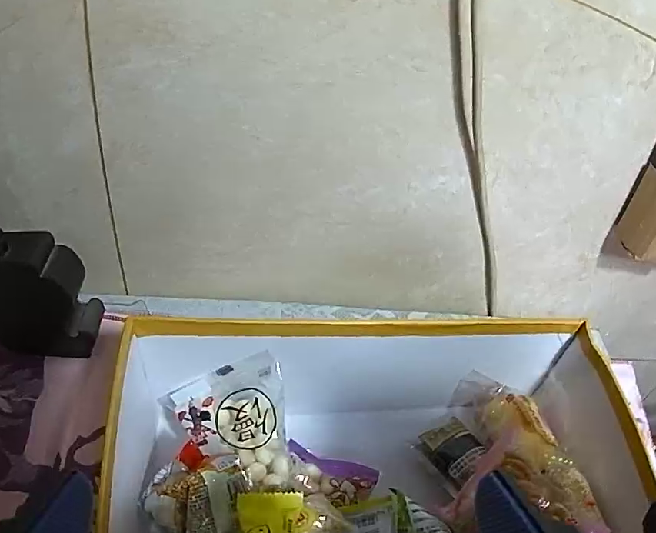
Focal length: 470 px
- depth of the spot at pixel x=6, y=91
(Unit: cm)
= 28.3
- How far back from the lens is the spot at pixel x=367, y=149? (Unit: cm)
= 35.6
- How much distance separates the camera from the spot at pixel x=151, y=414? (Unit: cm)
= 28.5
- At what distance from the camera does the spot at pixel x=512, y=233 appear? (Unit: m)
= 0.418
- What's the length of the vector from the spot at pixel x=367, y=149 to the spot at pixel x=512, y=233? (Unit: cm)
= 16.3
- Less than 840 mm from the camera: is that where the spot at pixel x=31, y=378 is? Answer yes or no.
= Yes.
